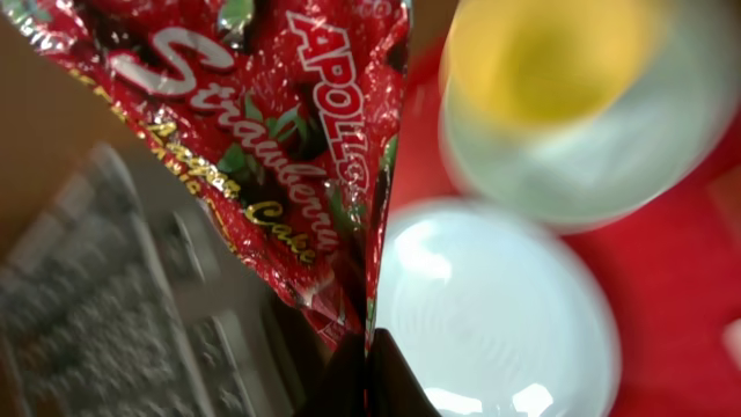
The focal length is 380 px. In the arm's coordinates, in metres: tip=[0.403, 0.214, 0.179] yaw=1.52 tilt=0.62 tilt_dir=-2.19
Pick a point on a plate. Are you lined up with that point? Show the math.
Plate: at (492, 311)
Spot straight below the gripper: (508, 236)
Gap right in the image ≈ -0.008 m
Gap up in the image ≈ -0.054 m
Image right, in the arm's axes = (cos(yaw), sin(yaw)) = (cos(1.52), sin(1.52)) = (0.051, 0.999)
Image up, in the arm's axes = (-sin(yaw), cos(yaw)) = (-0.999, 0.051)
Move = gap right · image right + gap up · image up = -0.008 · (0.051, 0.999) + (-0.054) · (-0.999, 0.051) = (0.054, -0.011) m
Target = tip + move = (0.403, 0.214) + (0.054, -0.011) = (0.457, 0.203) m
Distance to move = √(0.054² + (-0.011)²) = 0.055 m
Lined up (within 0.02 m)? 0.055 ≥ 0.02, so no
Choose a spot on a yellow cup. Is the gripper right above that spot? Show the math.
Yellow cup: at (547, 57)
Spot straight below the gripper: (508, 236)
Gap right in the image ≈ 0.021 m
Gap up in the image ≈ 0.104 m
Image right, in the arm's axes = (cos(yaw), sin(yaw)) = (cos(1.52), sin(1.52)) = (0.051, 0.999)
Image up, in the arm's axes = (-sin(yaw), cos(yaw)) = (-0.999, 0.051)
Move = gap right · image right + gap up · image up = 0.021 · (0.051, 0.999) + 0.104 · (-0.999, 0.051) = (-0.103, 0.026) m
Target = tip + move = (0.403, 0.214) + (-0.103, 0.026) = (0.300, 0.240) m
Distance to move = √((-0.103)² + 0.026²) = 0.106 m
Lined up (within 0.02 m)? 0.106 ≥ 0.02, so no
